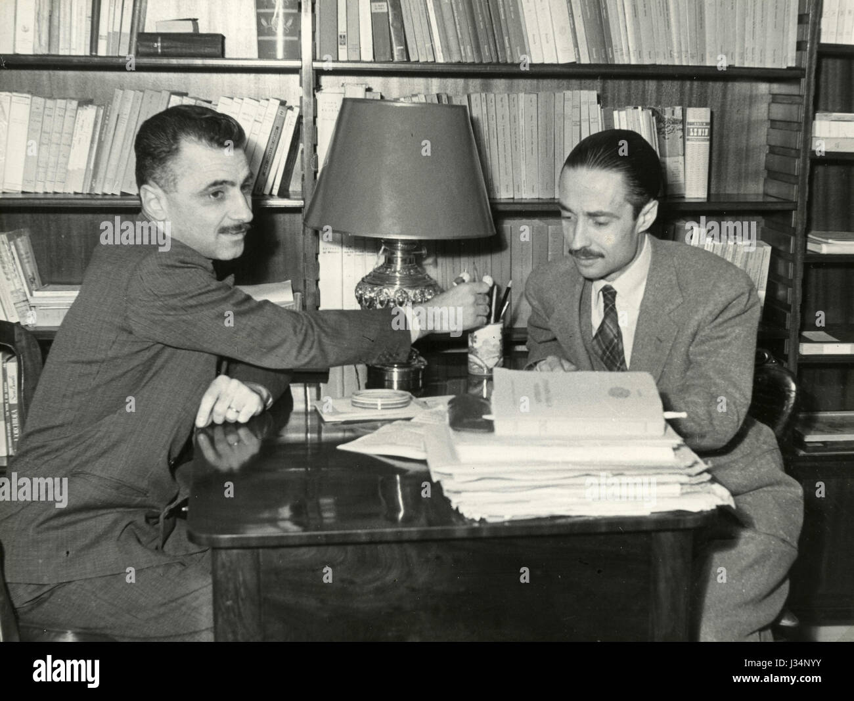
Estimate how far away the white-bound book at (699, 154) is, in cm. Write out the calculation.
Endpoints: (697, 107), (697, 200)
True size ≈ 25.8 cm
Apparent size = 200 - 107 = 93 px
Focal length ≈ 970 px
Depth = focal length × true size / apparent size = 970 × 25.8 / 93 = 269.1 cm
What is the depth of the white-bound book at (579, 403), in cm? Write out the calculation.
Endpoints: (490, 401), (663, 407)
True size ≈ 22.4 cm
Apparent size = √((663 - 490)² + (407 - 401)²) = 173 px
Depth = focal length × true size / apparent size = 970 × 22.4 / 173 = 125.6 cm
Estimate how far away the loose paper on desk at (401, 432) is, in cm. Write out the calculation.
Endpoints: (348, 452), (452, 395)
True size ≈ 18.6 cm
Apparent size = √((452 - 348)² + (452 - 395)²) = 119 px
Depth = focal length × true size / apparent size = 970 × 18.6 / 119 = 151.6 cm
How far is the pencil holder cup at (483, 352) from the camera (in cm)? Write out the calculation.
Endpoints: (486, 324), (486, 376)
True size ≈ 10.8 cm
Apparent size = 376 - 324 = 52 px
Depth = focal length × true size / apparent size = 970 × 10.8 / 52 = 201.5 cm
